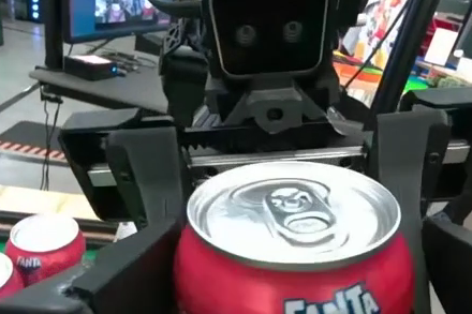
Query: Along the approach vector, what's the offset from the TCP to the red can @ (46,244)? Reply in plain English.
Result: Along where the gripper points, the separation between its tips and the red can @ (46,244) is 17.1 centimeters.
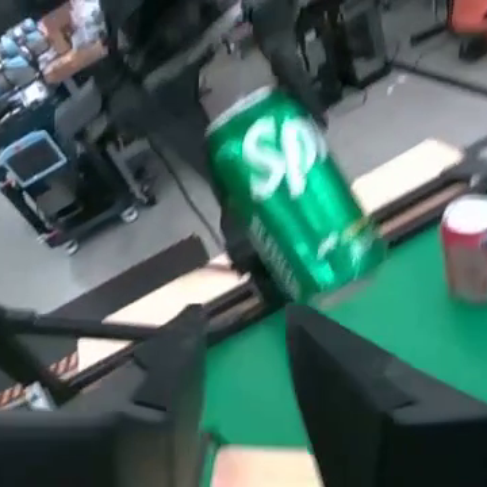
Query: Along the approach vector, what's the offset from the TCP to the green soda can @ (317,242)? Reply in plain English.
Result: Along where the gripper points, the separation between its tips and the green soda can @ (317,242) is 13.5 centimeters.
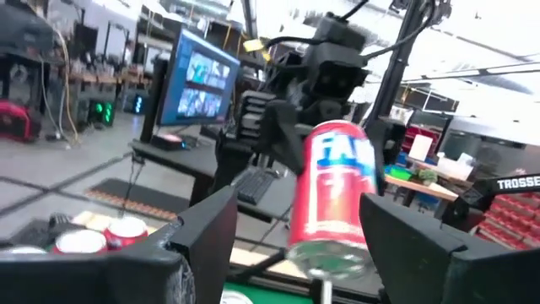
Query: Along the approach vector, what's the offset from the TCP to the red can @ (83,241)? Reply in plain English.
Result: Along where the gripper points, the separation between its tips and the red can @ (83,241) is 20.1 centimeters.
